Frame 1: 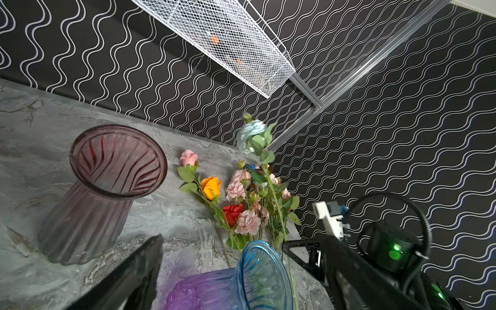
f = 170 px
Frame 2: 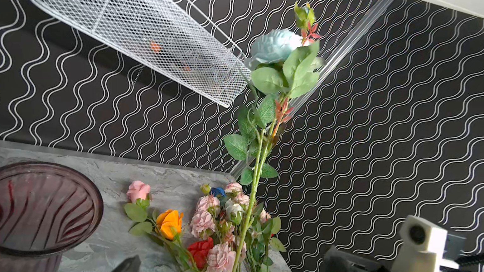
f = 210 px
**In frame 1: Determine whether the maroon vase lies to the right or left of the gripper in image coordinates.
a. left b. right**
a

